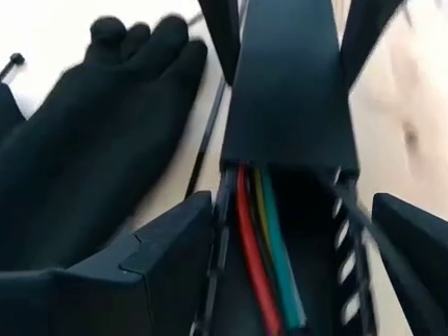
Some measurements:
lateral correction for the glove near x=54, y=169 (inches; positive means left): 4
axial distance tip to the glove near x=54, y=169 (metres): 0.04
